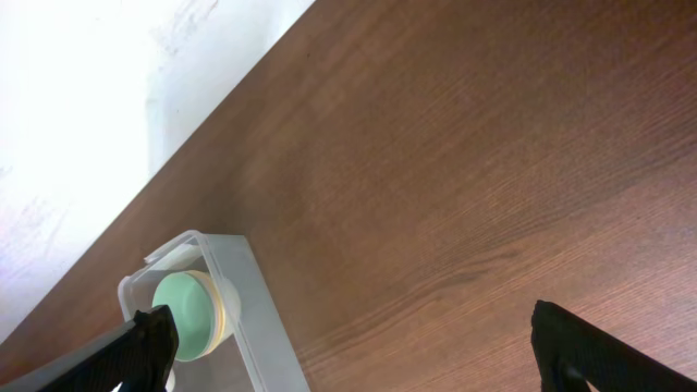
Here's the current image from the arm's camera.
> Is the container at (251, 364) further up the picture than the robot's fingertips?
No.
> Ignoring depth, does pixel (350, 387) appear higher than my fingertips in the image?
No.
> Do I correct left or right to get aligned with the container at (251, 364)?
Left.
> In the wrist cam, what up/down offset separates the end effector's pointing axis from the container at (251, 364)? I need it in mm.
275 mm down.
